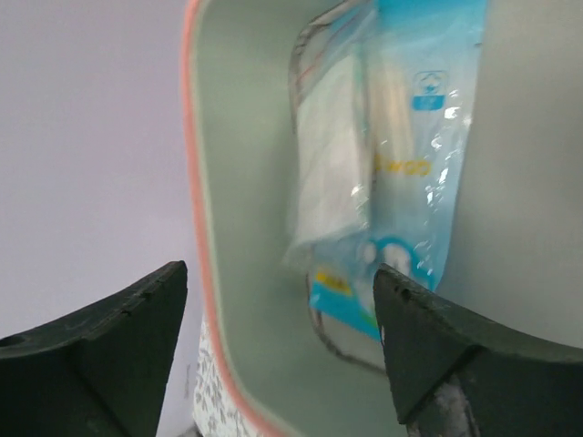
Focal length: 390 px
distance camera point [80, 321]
~86 millimeters.
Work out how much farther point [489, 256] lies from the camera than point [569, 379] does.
~123 millimeters.
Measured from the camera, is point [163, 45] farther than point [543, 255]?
Yes.
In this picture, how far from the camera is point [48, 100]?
~266 millimeters.
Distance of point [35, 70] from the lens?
~254 millimeters.
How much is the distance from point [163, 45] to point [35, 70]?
~91 millimeters.
